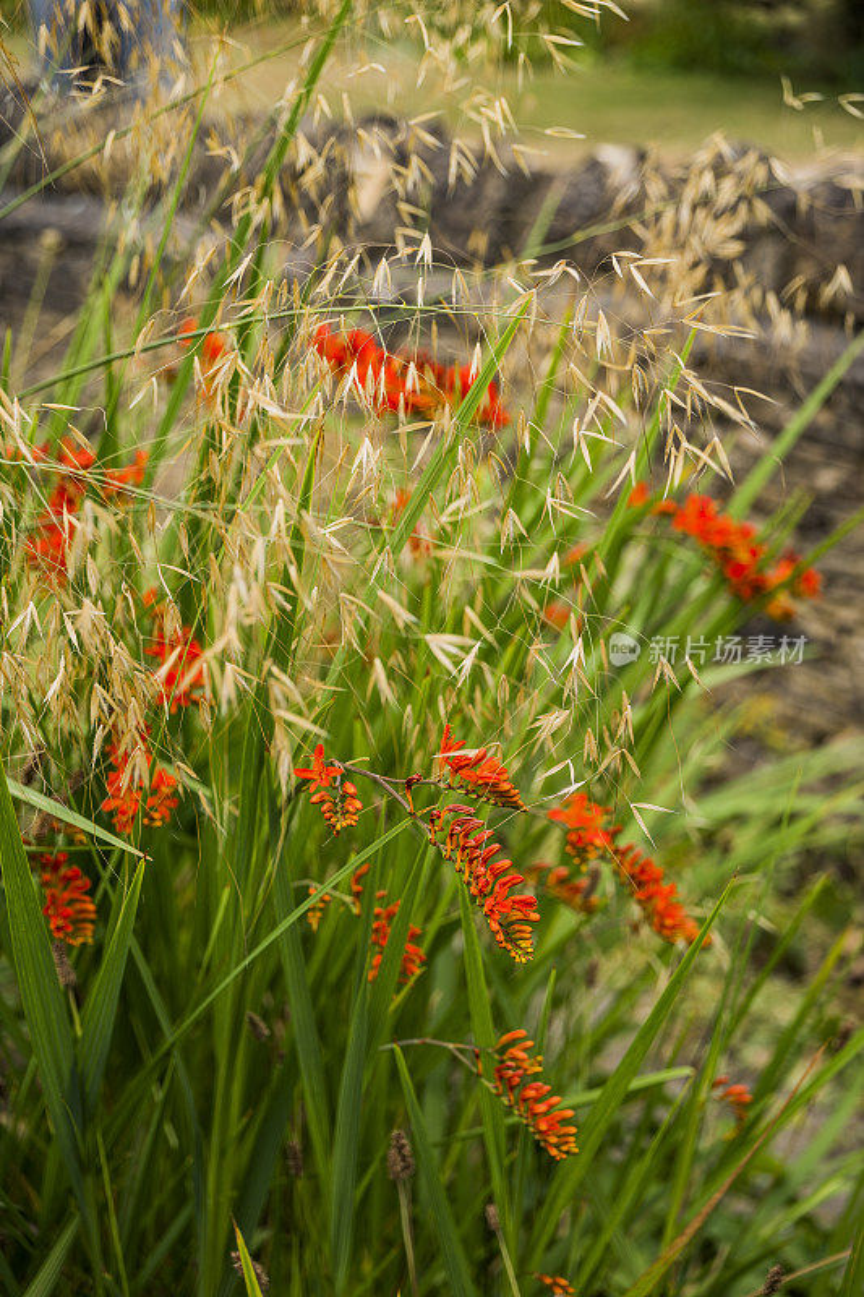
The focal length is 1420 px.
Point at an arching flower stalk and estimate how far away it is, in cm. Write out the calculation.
Pixel: (735, 552)
Edge pixels: (637, 483), (816, 597)
Apparent span = sqrt((816 - 637)**2 + (597 - 483)**2) = 212 px
True span ~ 15.1 cm
Depth = focal length * true span / apparent span = 1420 * 15.1 / 212 = 101.1 cm
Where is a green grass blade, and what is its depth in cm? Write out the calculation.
Pixel: (107, 997)
Edge pixels: (88, 1111), (143, 861)
Apparent span = sqrt((143 - 88)**2 + (1111 - 861)**2) = 256 px
True span ~ 12.3 cm
Depth = focal length * true span / apparent span = 1420 * 12.3 / 256 = 68.2 cm
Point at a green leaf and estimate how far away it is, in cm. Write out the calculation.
Pixel: (613, 1095)
Edge pixels: (532, 1263), (730, 884)
Apparent span = sqrt((730 - 532)**2 + (1263 - 884)**2) = 428 px
True span ~ 21.5 cm
Depth = focal length * true span / apparent span = 1420 * 21.5 / 428 = 71.3 cm
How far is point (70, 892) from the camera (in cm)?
72.8
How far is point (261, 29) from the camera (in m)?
0.92
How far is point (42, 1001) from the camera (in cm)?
67.3
